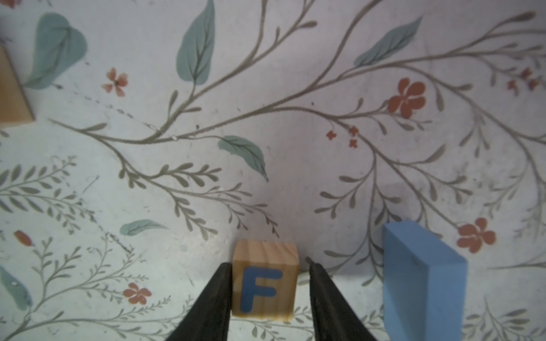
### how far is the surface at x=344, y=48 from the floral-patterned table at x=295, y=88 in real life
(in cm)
2.4

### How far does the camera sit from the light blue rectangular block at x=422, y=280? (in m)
0.073

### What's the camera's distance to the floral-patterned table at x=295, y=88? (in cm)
8.2

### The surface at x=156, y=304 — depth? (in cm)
10.6

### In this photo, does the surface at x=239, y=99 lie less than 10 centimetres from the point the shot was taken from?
yes

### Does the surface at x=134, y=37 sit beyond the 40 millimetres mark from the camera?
yes

